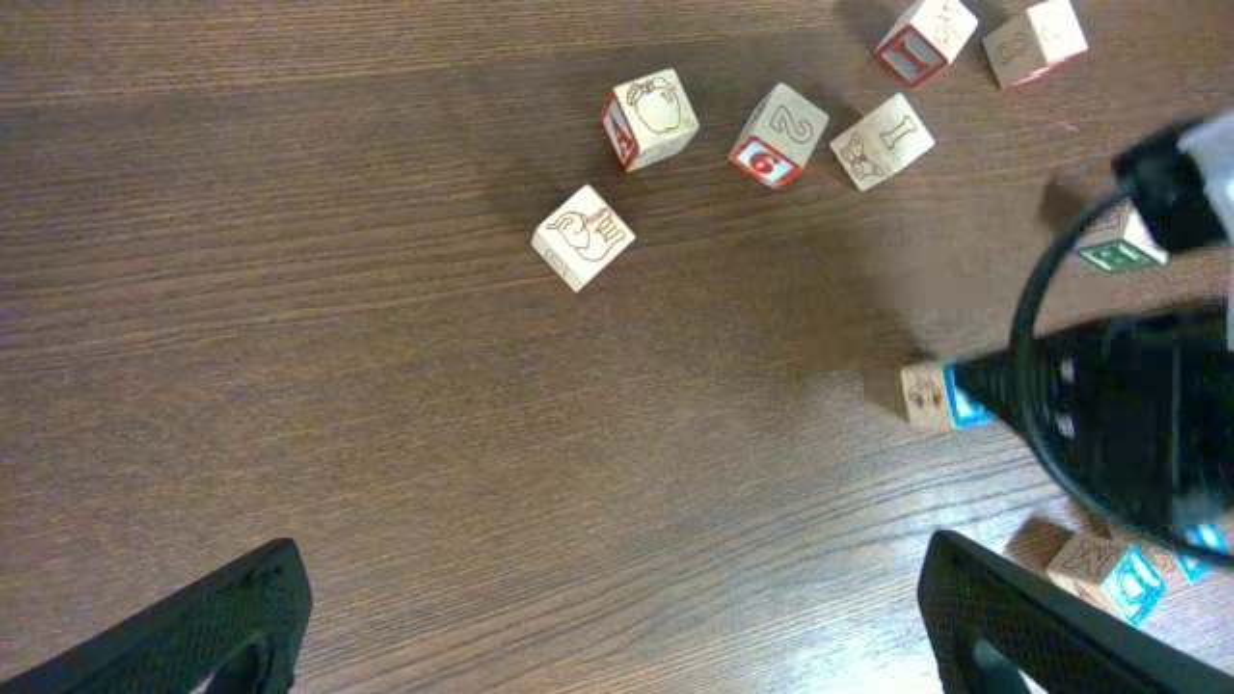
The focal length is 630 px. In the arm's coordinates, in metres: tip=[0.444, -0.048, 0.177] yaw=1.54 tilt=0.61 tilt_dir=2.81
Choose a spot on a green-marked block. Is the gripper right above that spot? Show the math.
Green-marked block: at (1121, 249)
Where the gripper would land: (531, 474)
Gap right in the picture ≈ 0.313 m
Gap up in the picture ≈ 0.118 m
Picture right, in the arm's axes = (cos(yaw), sin(yaw)) = (cos(1.54), sin(1.54)) = (0.031, 1.000)
Picture up, in the arm's axes = (-sin(yaw), cos(yaw)) = (-1.000, 0.031)
Move = gap right × picture right + gap up × picture up = 0.313 × (0.031, 1.000) + 0.118 × (-1.000, 0.031) = (-0.108, 0.317) m
Target = tip + move = (0.444, -0.048) + (-0.108, 0.317) = (0.336, 0.269) m
Distance to move = √((-0.108)² + 0.317²) = 0.335 m
Lined up (within 0.02 m)? 0.335 ≥ 0.02, so no
